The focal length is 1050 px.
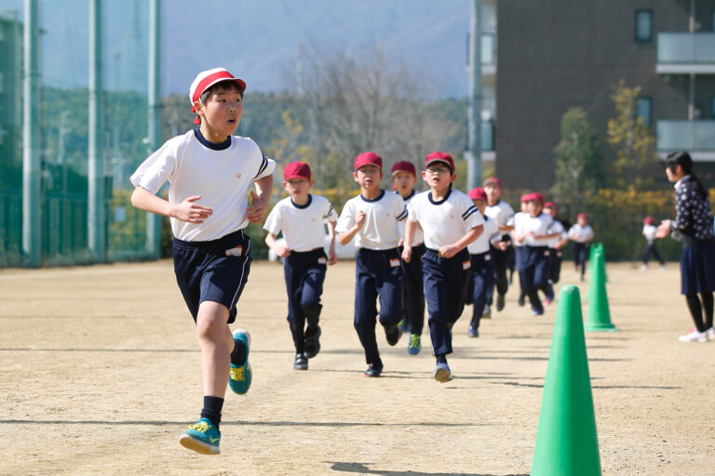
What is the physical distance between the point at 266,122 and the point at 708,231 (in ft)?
185

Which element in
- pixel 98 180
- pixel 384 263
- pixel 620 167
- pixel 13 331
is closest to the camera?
pixel 384 263

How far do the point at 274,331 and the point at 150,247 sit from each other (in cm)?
2597

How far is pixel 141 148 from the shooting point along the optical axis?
123 ft

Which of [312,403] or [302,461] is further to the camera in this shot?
[312,403]

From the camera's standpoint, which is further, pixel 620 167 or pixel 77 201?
pixel 620 167

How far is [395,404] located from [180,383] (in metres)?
1.93

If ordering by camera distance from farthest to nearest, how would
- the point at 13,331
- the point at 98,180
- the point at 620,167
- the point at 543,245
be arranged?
the point at 620,167
the point at 98,180
the point at 543,245
the point at 13,331

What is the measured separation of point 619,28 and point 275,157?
17.1 metres

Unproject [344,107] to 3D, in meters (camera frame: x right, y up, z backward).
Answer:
(-0.66, 6.40, -51.62)

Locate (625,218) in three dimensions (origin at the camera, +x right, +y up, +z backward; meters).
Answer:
(10.40, 0.74, -40.97)

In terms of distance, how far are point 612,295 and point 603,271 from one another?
27.8 feet

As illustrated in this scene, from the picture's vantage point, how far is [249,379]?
6555 millimetres

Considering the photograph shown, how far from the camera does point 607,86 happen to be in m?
44.8

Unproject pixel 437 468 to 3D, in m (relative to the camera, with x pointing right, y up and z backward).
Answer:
(0.41, -1.18, -5.39)

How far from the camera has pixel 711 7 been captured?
146ft

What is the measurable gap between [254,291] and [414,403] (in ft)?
48.0

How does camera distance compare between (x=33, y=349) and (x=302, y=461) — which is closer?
(x=302, y=461)

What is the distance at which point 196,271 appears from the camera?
5.84 m

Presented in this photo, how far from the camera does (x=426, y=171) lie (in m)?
9.02

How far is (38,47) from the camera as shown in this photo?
30438 millimetres

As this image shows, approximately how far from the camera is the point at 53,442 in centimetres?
595

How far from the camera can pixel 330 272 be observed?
33469 mm
